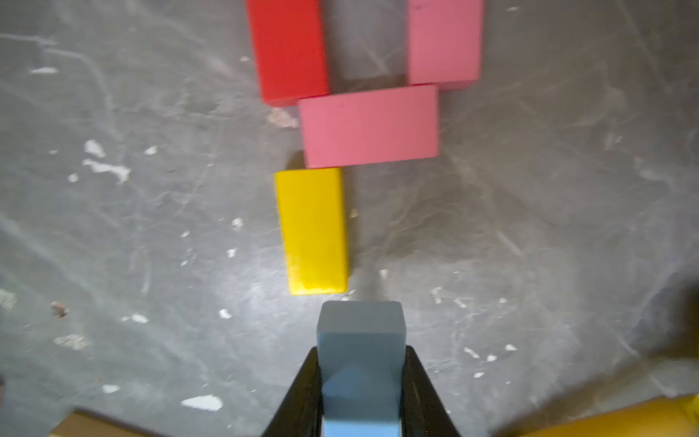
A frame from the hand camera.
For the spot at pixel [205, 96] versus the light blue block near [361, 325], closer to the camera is the light blue block near [361, 325].
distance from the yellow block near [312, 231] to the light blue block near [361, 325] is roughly 0.056 m
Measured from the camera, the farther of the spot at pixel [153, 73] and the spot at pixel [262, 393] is the spot at pixel [262, 393].
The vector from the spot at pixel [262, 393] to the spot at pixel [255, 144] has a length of 0.150 m.
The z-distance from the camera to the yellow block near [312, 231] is 0.123 m.
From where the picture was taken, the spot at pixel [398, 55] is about 0.118 m away.
